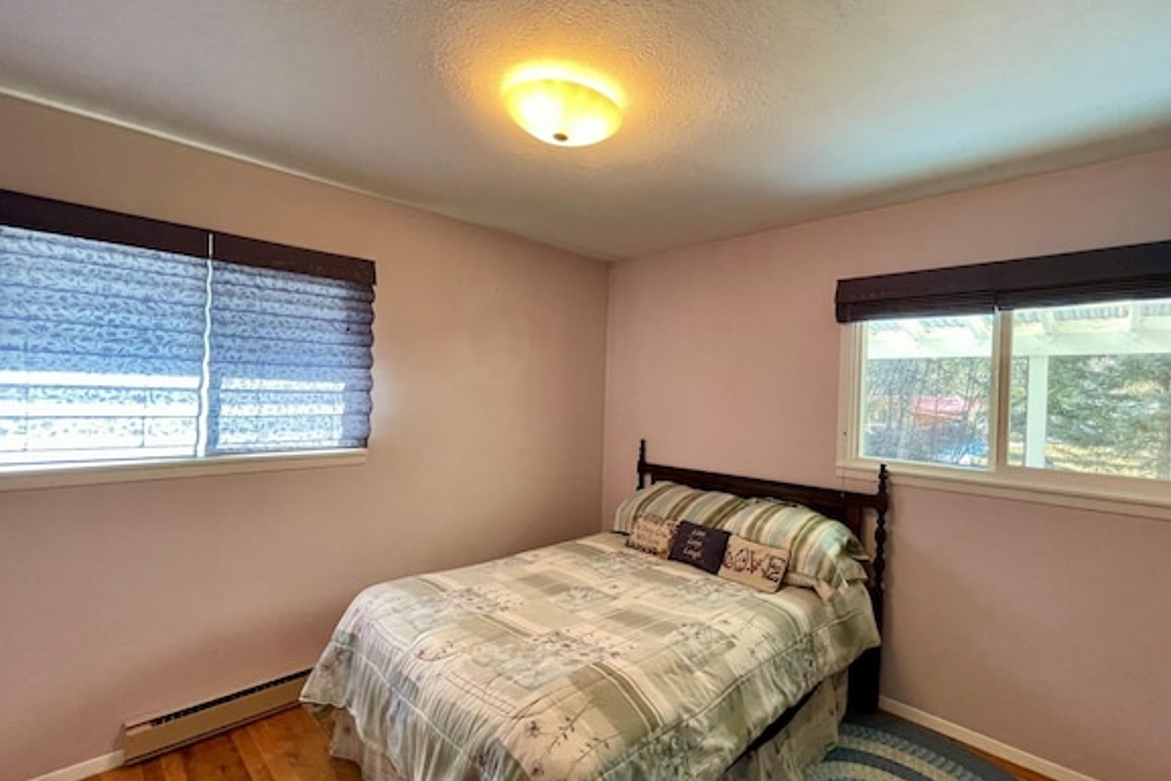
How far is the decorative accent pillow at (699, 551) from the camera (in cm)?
270.9
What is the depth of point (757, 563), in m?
2.479
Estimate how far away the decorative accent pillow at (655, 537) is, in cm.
293.9
